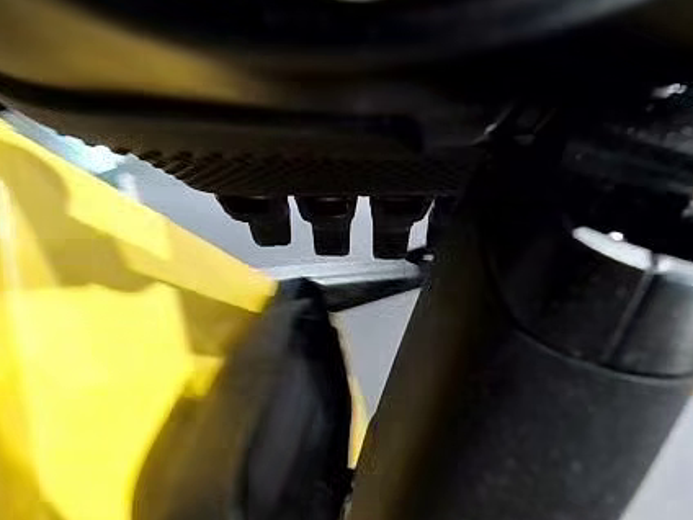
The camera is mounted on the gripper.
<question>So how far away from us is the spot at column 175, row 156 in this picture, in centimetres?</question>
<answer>6.9 centimetres</answer>
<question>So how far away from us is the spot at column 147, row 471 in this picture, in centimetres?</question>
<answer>19.6 centimetres</answer>
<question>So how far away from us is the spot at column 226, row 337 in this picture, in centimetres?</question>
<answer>28.5 centimetres</answer>
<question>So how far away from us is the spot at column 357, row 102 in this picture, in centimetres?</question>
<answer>5.4 centimetres</answer>
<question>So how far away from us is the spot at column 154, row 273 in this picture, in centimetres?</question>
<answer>24.2 centimetres</answer>
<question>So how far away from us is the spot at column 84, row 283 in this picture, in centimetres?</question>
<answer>19.8 centimetres</answer>
